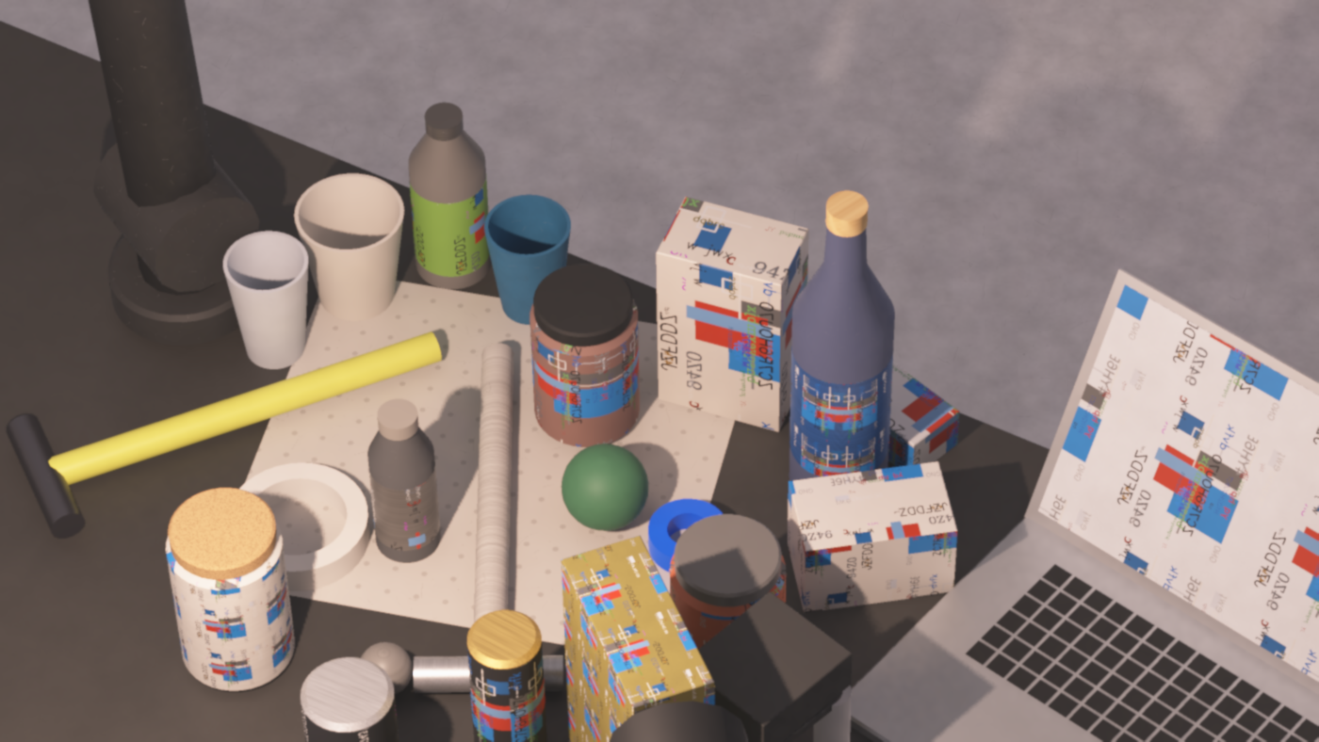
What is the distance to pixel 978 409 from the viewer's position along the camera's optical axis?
175.47 inches

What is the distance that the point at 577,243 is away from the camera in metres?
4.62

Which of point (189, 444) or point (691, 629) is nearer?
point (691, 629)

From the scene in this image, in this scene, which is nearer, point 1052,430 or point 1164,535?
point 1164,535

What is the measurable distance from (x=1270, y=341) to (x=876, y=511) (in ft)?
4.91

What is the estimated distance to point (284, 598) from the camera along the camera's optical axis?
306.2cm

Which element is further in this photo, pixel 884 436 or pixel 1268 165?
pixel 1268 165

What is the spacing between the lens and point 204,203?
10.618ft

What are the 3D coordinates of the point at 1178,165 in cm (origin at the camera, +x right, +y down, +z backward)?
(58.2, -23.1, -469.6)

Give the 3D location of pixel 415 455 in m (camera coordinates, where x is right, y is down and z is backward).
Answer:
(-0.181, 0.063, -3.103)

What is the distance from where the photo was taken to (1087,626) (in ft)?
10.23

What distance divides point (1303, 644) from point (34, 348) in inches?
40.48

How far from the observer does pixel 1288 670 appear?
121.44 inches

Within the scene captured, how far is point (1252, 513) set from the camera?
10.082 feet

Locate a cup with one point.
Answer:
(269, 296)

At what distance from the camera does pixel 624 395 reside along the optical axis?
10.575 feet

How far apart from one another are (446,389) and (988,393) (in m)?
1.28

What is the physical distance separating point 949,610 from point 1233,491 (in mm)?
231
